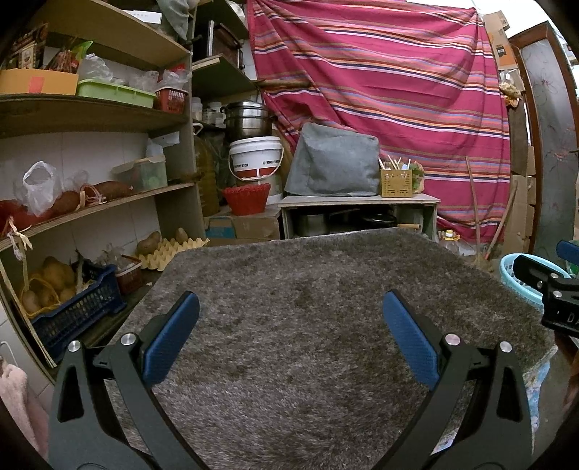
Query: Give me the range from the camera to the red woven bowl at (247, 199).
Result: approximately 97.9 centimeters
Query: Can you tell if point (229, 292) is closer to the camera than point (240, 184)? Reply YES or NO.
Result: YES
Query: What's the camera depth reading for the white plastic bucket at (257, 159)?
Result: approximately 112.9 centimeters
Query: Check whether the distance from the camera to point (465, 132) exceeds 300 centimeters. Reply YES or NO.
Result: NO
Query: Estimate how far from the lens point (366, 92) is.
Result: approximately 113.0 centimeters
